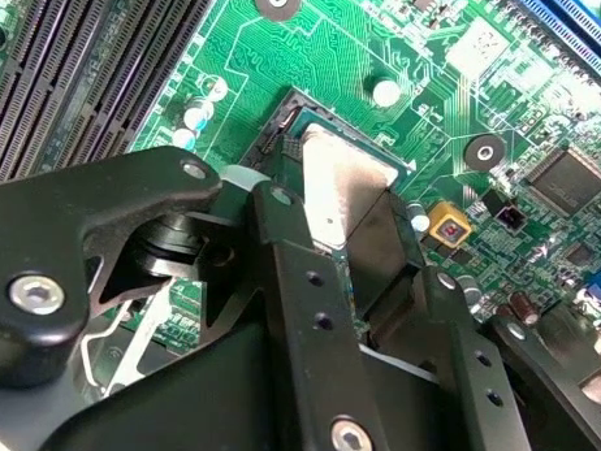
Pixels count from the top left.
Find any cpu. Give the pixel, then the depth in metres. (x=341, y=181), 0.152 m
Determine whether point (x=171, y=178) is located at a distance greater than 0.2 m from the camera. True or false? False.
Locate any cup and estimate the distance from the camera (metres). Not in this picture.
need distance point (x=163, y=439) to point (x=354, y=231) 0.106 m.
